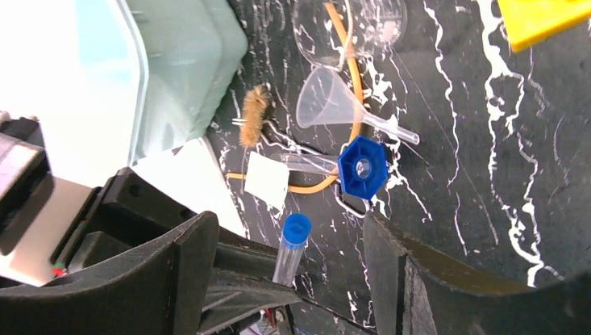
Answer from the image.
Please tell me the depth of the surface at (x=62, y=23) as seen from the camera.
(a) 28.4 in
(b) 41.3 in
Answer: a
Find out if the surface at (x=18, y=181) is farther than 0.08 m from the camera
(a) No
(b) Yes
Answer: b
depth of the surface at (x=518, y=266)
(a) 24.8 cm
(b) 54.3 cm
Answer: a
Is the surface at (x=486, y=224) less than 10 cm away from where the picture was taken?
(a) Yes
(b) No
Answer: b
